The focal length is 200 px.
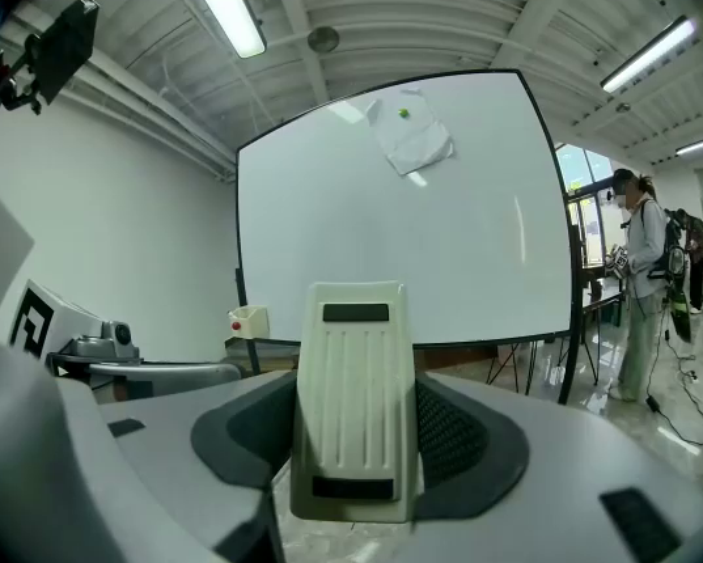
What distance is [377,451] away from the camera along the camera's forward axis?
0.069 metres

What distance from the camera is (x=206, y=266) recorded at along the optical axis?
2097mm

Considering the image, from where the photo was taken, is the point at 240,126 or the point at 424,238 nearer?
the point at 424,238

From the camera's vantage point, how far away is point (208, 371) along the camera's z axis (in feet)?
0.365

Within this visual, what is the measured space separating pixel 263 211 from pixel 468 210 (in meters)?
0.732

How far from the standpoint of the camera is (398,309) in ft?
0.313

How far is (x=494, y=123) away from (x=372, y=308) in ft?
2.382

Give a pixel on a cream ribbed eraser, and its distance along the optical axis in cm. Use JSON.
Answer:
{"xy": [352, 396], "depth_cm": 8.0}

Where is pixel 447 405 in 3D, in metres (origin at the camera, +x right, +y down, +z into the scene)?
(0.034, 0.045, 0.061)

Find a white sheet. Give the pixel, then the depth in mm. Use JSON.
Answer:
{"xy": [411, 131], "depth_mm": 511}

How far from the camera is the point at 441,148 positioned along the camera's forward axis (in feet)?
1.582

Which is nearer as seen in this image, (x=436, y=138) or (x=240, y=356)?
(x=436, y=138)

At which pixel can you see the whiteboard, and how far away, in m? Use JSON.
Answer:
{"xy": [394, 240], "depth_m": 0.572}

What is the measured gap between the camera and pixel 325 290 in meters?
0.100

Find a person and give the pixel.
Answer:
(636, 284)

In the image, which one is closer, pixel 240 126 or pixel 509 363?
pixel 509 363

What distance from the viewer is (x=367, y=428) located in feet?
0.243

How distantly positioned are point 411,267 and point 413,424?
20.56 inches

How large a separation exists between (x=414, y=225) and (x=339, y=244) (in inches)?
9.52

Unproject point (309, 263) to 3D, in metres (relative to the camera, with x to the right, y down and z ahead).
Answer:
(-0.147, -0.061, 0.685)

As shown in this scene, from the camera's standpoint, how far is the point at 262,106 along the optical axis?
149.4cm
